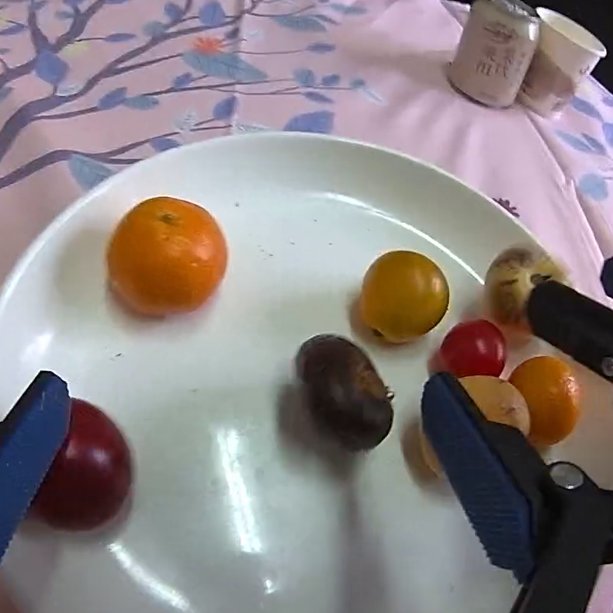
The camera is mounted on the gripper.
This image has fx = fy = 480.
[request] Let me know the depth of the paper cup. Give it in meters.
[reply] 0.305
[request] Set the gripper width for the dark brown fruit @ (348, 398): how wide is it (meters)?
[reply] 0.025
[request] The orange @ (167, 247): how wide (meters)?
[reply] 0.045
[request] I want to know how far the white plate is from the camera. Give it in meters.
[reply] 0.127
